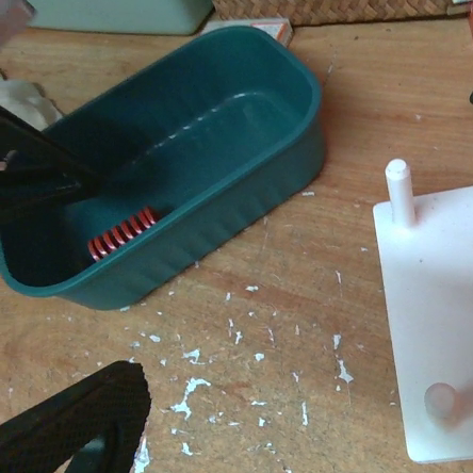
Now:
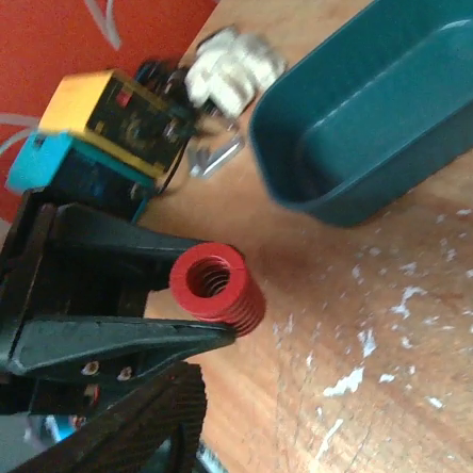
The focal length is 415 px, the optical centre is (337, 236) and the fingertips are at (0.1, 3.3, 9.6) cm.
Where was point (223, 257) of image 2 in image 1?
out of view
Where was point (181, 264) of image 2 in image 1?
out of view
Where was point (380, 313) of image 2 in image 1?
[158, 416]
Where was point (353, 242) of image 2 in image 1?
[129, 329]
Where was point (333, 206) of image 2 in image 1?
[92, 288]
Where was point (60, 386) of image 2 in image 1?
out of view
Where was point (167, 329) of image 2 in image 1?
out of view
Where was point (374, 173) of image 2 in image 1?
[137, 250]
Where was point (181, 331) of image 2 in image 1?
out of view
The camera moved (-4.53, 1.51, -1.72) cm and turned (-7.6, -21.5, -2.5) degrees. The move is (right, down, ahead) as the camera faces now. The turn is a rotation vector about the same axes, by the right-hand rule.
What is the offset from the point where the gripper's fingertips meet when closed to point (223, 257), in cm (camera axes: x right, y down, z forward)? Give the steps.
In image 1: out of view, so can't triangulate
Estimated depth ≈ 16.3 cm
Right of the camera = (x - centre x) * depth / focal length = (223 - 337) * 16.3 / 415 = -4.5 cm
Down from the camera = (y - centre y) * depth / focal length = (257 - 236) * 16.3 / 415 = 0.8 cm
From the fingertips = (right, down, depth) - fingertips = (-4.5, 0.8, 16.3) - (0.1, 3.3, 9.6) = (-4.6, -2.5, 6.7) cm
Would closing now pinch that exact spot? no
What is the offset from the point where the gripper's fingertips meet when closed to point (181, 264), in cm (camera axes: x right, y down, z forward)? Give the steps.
In image 1: out of view, so can't triangulate
Estimated depth ≈ 16.0 cm
Right of the camera = (x - centre x) * depth / focal length = (181 - 337) * 16.0 / 415 = -6.0 cm
Down from the camera = (y - centre y) * depth / focal length = (264 - 236) * 16.0 / 415 = 1.1 cm
From the fingertips = (right, down, depth) - fingertips = (-6.0, 1.1, 16.0) - (0.1, 3.3, 9.6) = (-6.1, -2.2, 6.4) cm
Would closing now pinch that exact spot? no
